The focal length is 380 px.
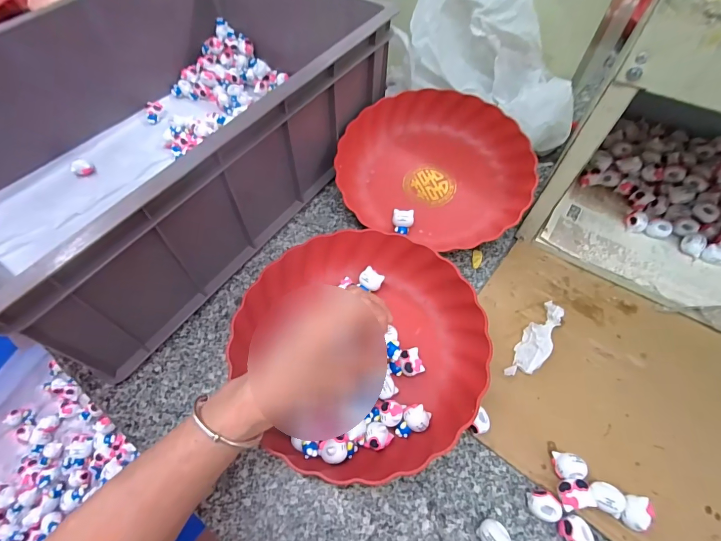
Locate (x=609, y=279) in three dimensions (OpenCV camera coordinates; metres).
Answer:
(0.288, 0.011, 0.440)

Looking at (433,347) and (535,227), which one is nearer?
(433,347)

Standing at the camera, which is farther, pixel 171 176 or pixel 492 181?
pixel 492 181

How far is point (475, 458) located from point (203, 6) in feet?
2.425

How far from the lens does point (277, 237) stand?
488mm

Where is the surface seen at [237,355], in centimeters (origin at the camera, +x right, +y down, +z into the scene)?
(-11.7, 8.1, 36.2)

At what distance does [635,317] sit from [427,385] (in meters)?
0.252

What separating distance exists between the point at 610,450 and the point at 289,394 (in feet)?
0.978

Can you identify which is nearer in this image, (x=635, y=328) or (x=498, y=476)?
(x=498, y=476)

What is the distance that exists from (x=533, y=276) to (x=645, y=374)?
146mm

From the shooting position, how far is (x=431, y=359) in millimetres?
390

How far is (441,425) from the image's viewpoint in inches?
13.42

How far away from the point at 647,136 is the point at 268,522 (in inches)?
26.97

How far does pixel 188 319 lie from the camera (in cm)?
42.5

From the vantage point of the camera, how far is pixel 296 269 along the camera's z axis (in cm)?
43.1

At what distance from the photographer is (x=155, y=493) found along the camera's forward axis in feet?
0.841

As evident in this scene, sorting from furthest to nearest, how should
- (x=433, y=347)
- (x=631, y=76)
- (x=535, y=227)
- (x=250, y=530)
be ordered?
(x=535, y=227), (x=433, y=347), (x=250, y=530), (x=631, y=76)

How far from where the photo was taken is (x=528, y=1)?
0.459 m

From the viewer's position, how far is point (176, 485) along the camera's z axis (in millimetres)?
261

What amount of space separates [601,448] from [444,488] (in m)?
0.150

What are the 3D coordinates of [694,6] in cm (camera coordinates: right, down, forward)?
(21.8, -17.3, 24.9)

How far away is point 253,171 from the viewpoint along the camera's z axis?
0.398 metres

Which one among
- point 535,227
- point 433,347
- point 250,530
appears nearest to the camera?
point 250,530
